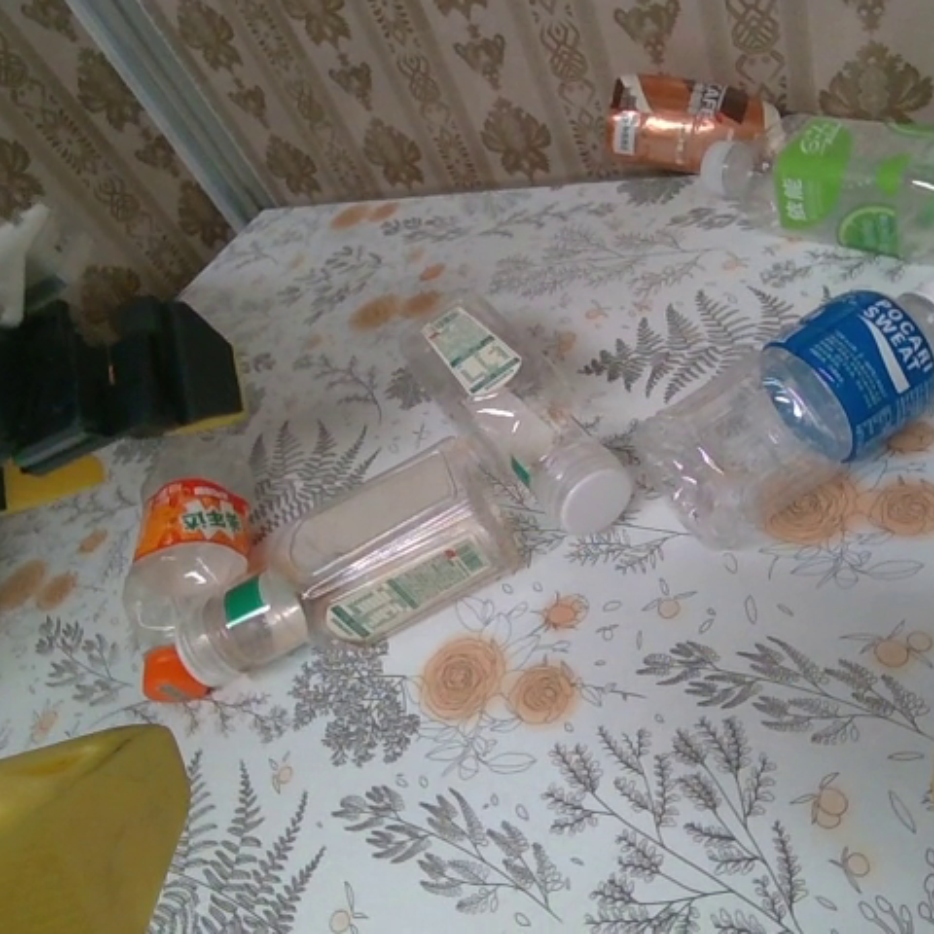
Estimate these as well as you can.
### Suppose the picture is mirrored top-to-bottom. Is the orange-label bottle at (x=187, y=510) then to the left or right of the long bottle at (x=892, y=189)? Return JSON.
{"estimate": "left"}

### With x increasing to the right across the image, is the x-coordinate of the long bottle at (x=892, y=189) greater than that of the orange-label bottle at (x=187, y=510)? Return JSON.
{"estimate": "yes"}

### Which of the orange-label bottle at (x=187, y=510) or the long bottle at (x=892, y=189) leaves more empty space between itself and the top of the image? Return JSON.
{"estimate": "the orange-label bottle"}

